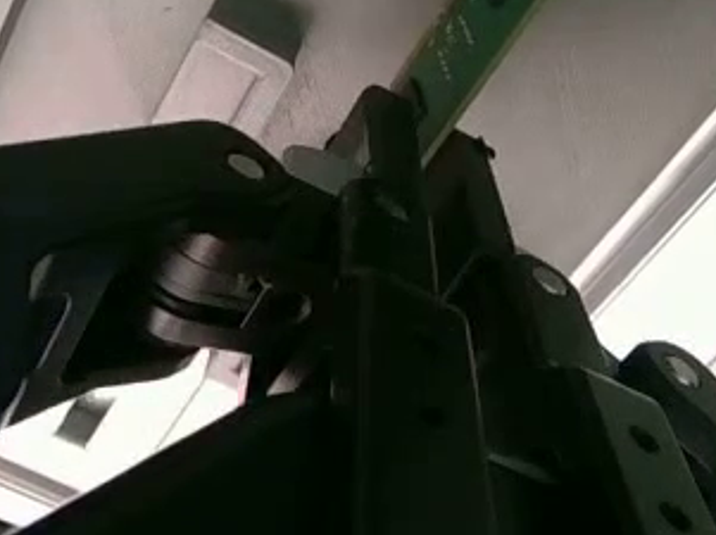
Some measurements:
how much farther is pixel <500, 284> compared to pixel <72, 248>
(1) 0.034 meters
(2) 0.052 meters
1
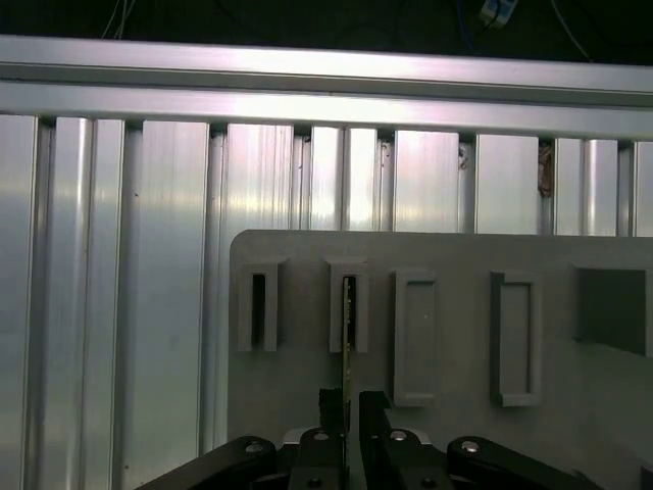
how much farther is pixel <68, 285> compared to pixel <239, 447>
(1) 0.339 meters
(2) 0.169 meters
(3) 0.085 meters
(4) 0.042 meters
3
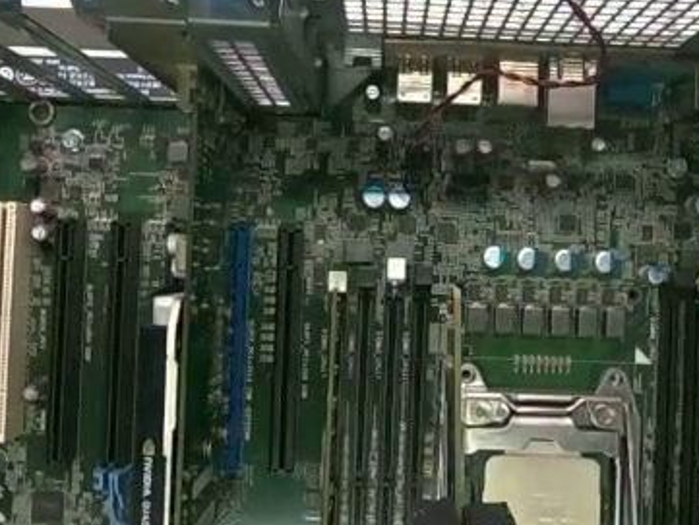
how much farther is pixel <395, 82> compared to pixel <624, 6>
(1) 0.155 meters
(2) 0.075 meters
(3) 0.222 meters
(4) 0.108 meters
2
